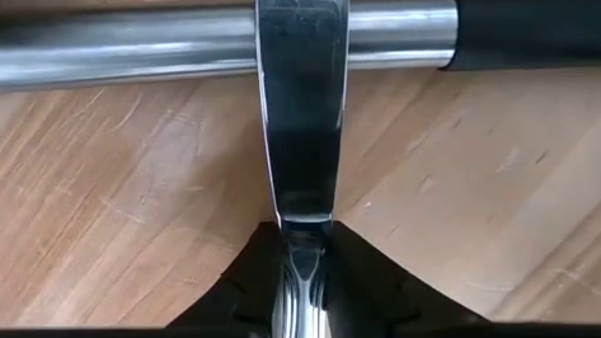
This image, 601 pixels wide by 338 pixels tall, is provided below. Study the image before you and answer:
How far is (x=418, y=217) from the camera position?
0.11 metres

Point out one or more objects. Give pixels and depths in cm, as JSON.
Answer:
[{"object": "slim silver handle", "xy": [296, 89], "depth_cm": 8.4}, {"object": "steel-shafted utensil", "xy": [209, 46], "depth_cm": 8.4}]

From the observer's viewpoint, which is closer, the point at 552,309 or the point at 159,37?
the point at 159,37

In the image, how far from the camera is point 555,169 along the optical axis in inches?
4.60

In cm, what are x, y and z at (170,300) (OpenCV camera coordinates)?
(-3.5, 3.5, 10.7)

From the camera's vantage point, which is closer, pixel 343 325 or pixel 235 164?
pixel 343 325

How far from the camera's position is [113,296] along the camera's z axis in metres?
0.10

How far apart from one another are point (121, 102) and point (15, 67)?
23 mm

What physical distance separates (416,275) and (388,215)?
0.063 feet

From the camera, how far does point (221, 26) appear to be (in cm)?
8.3

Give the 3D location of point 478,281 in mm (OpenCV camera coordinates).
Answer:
(49, 31, 119)

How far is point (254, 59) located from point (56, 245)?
0.07 meters

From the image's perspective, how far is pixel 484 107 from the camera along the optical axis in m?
0.11

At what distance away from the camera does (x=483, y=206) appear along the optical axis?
11.6 centimetres

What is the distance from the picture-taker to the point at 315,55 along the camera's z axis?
8.1cm

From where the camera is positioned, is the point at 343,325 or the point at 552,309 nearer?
the point at 343,325

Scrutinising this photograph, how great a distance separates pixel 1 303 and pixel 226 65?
8.5 centimetres

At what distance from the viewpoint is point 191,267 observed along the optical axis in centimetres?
10.6
